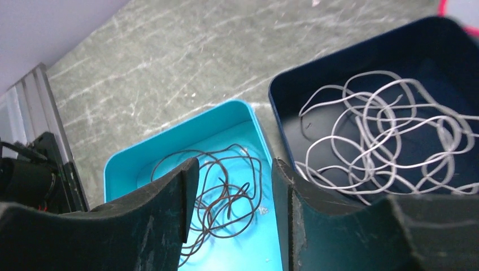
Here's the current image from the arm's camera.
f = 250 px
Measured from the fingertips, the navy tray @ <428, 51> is 25.8 cm away.
